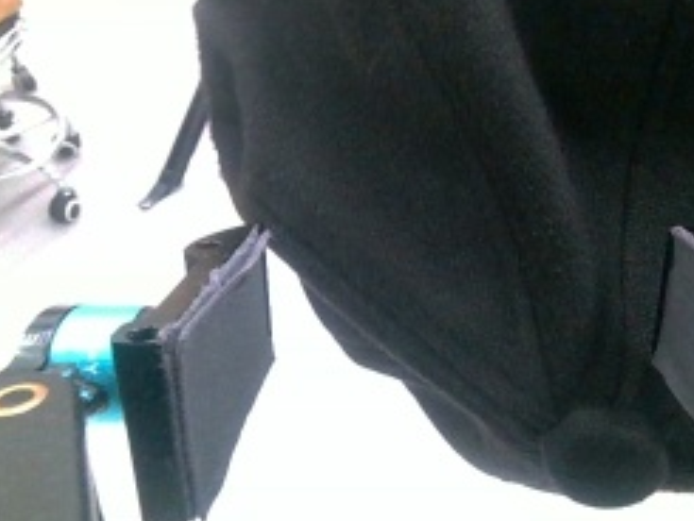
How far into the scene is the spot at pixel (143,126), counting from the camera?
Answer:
I'd estimate 1644 mm.
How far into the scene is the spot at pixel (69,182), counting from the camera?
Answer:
I'd estimate 1484 mm.
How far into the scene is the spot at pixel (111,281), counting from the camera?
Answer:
I'd estimate 1313 mm.
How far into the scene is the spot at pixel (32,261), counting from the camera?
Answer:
I'd estimate 1331 mm.
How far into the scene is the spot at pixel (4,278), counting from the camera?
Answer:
I'd estimate 1299 mm.
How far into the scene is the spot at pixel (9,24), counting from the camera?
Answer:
I'd estimate 1152 mm.
